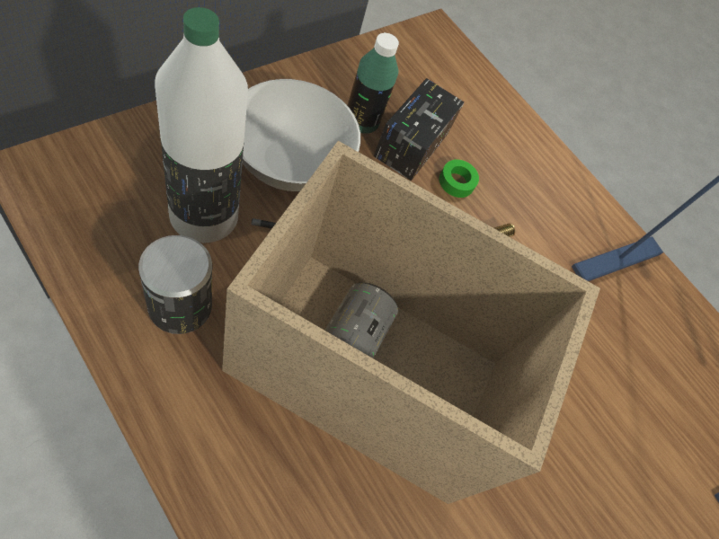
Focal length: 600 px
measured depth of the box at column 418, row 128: 0.835 meters
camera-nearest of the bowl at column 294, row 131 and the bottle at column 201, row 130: The bottle
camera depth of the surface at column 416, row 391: 0.498 meters
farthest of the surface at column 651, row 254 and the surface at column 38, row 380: The surface at column 38, row 380
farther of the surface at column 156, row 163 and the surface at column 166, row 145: The surface at column 156, row 163
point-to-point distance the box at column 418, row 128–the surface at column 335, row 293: 0.263 meters
